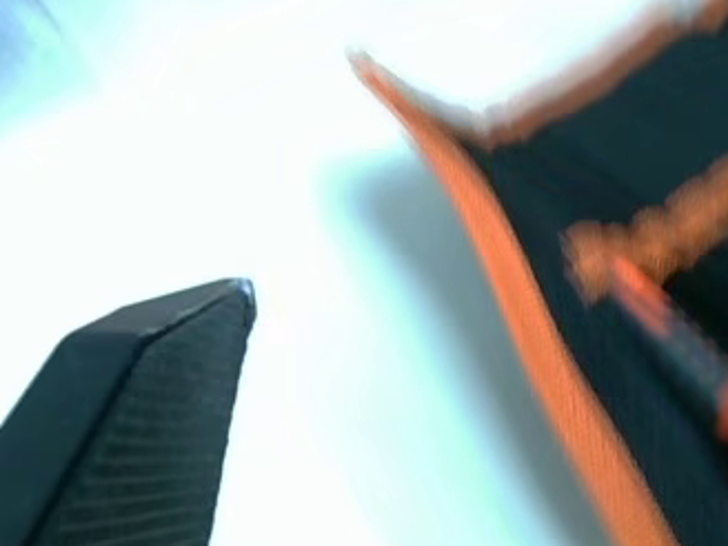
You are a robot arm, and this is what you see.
The scene depth at the spot at 207,129 is 0.28 m.
The direct distance between the spot at 553,402 and the spot at 442,509 works out to 0.03 m.
Along the camera's viewing axis, the spot at 442,509 is 0.18 m out.
The spot at 180,413 is at a depth of 0.08 m.
The real-world distance between the spot at 360,45 and the spot at 180,413 is approximately 0.23 m.
